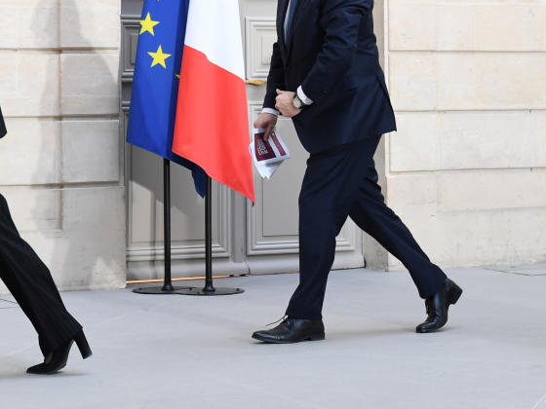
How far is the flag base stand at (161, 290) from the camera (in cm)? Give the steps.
Edge pixels: (132, 290), (196, 290)
Actual span ~ 36.4 cm
Span in pixels = 196 - 132 = 64 px
Focal length ~ 2430 px
Distance from the camera = focal length * actual span / span in pixels = 2430 * 36.4 / 64 = 1382.1 cm
